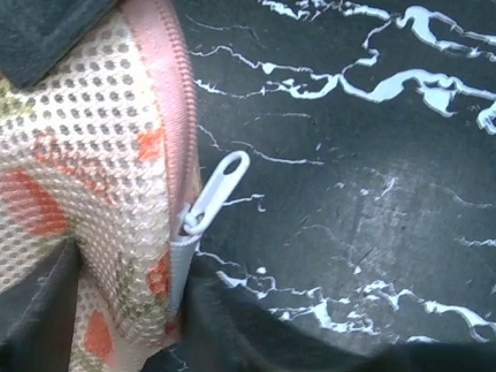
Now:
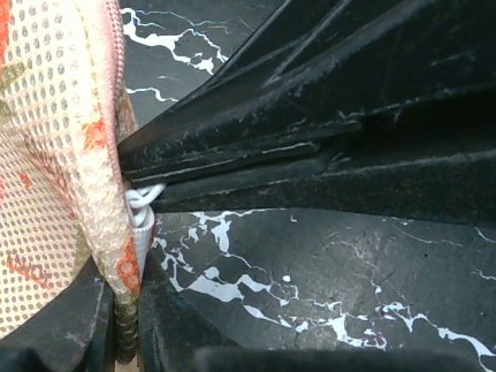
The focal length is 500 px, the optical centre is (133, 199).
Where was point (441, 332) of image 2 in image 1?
[429, 306]
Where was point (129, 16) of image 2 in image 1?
hidden
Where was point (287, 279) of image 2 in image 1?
[262, 271]
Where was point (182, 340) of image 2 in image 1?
on the gripper
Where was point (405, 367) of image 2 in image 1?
on the gripper
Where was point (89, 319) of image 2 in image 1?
on the gripper
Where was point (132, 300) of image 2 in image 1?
moved
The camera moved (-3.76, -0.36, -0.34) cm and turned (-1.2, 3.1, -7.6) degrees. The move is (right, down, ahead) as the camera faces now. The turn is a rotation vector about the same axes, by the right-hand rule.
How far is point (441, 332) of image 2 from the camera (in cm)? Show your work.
Same point in image 1: (429, 306)
Lens distortion: small
With the camera's turn undone = (429, 306) rotated by (1.2, -3.1, 7.6) degrees = (377, 327)
Parallax in x = 377 - 441 = -64 px
Pixels from centre = 377 - 133 = 244 px
Depth = (focal length · move right - pixels from centre · move ahead) / parallax = (500 · (-3.76) - 244 · (-0.34)) / (-64) = (-1880 - (-82.96)) / (-64) = -1797.04 / (-64) = 28.1 cm
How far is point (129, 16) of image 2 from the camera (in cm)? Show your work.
Same point in image 1: hidden, so can't triangulate
Depth ≈ 33.0 cm
